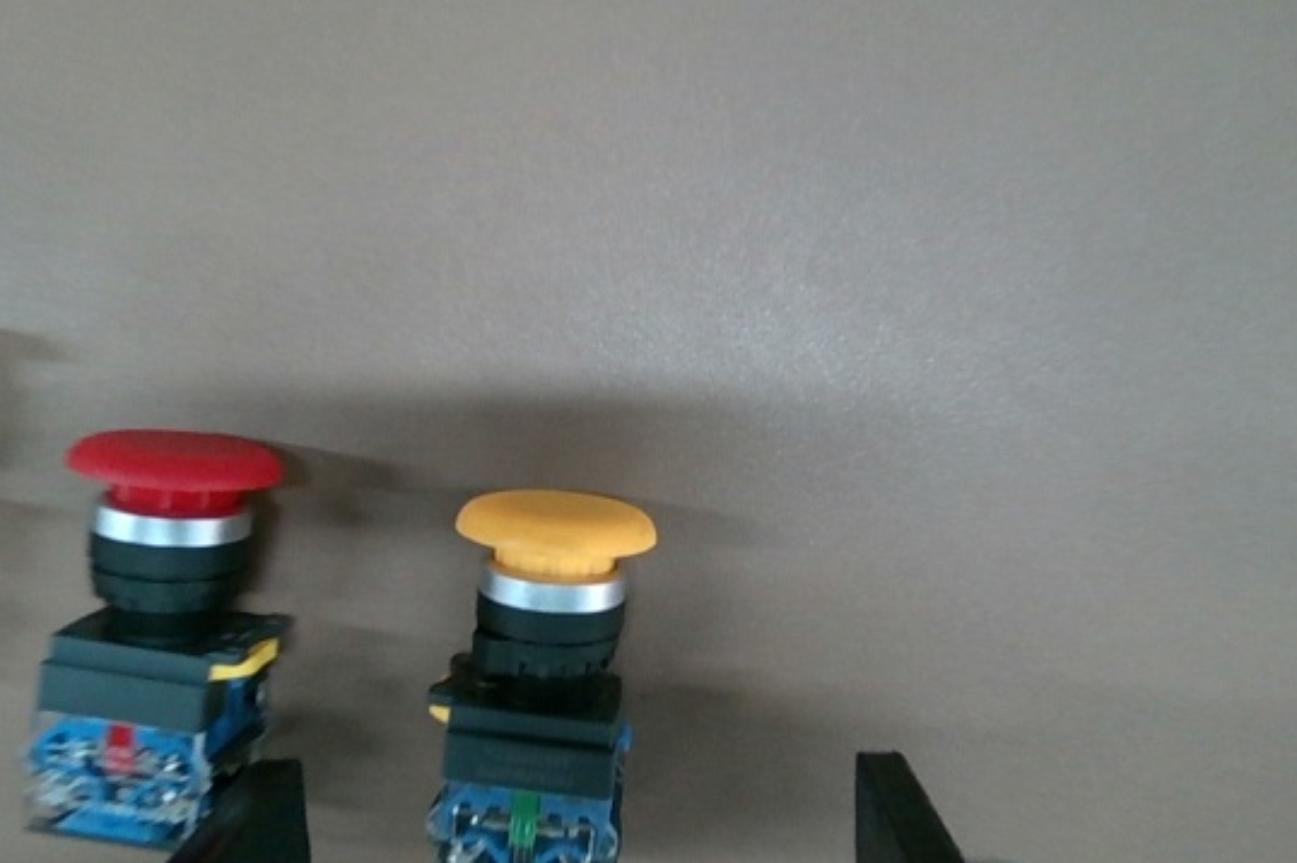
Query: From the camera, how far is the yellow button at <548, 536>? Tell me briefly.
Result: 17.9 centimeters.
